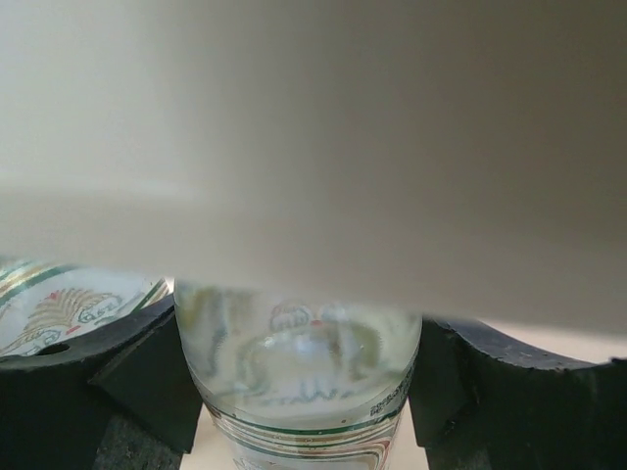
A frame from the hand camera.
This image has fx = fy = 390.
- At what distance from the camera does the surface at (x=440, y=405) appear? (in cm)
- About 9 centimeters
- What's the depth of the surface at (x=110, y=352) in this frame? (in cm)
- About 7 centimeters
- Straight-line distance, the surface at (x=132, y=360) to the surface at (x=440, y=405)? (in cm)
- About 7 centimeters
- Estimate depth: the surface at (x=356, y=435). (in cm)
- About 11 centimeters
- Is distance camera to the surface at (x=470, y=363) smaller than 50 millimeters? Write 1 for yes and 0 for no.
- 0
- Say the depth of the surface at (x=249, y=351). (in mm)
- About 100 millimeters
